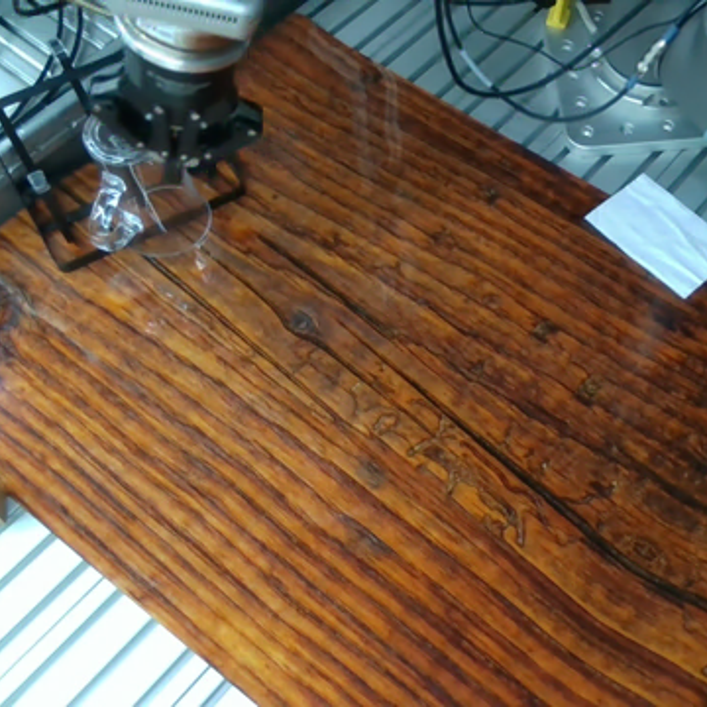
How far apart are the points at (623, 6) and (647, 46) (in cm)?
4.9
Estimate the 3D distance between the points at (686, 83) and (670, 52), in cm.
3.7
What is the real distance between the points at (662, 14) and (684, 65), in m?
0.059
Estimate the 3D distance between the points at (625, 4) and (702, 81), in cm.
12.9
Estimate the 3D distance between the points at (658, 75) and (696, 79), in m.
0.062
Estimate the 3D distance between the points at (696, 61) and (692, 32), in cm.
3.3
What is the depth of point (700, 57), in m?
0.863
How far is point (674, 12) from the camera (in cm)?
89.5
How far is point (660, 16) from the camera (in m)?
0.904
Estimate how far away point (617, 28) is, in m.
0.959
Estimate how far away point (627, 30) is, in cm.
94.5
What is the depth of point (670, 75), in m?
0.910
